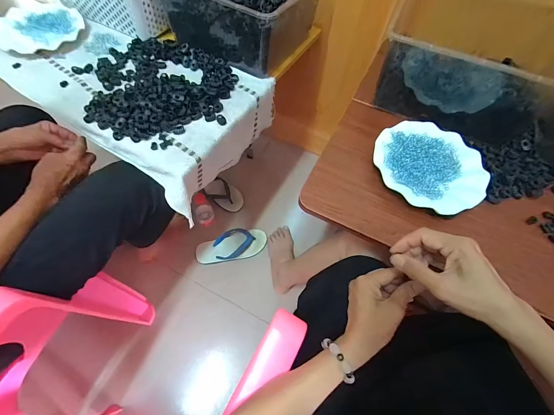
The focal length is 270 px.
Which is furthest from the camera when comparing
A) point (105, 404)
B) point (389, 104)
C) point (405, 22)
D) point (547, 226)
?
point (105, 404)

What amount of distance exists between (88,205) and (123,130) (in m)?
0.145

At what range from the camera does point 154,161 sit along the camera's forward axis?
0.477m

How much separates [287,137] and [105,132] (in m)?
0.702

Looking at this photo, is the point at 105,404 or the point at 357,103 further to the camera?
the point at 105,404

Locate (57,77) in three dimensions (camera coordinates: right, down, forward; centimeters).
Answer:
(-43.8, -25.9, 53.9)

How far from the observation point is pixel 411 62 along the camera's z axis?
468 mm

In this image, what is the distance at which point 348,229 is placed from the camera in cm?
41.5

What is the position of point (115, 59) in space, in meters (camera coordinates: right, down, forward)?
(-0.347, -0.319, 0.582)

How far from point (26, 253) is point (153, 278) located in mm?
469

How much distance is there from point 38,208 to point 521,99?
0.831 meters

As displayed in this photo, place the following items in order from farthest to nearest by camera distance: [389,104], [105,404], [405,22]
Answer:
[105,404] → [405,22] → [389,104]

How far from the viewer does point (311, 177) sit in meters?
0.447

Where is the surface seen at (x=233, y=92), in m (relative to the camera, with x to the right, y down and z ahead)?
(-0.090, -0.242, 0.568)

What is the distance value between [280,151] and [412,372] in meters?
0.864

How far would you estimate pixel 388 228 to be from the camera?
0.416 m

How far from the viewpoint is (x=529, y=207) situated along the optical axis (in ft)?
1.425

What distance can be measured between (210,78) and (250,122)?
0.393ft

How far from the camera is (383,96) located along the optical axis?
0.519 m

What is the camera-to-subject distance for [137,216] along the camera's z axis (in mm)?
514

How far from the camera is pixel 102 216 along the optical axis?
0.481 metres

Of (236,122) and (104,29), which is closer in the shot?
(236,122)

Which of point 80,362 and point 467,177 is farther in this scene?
point 80,362
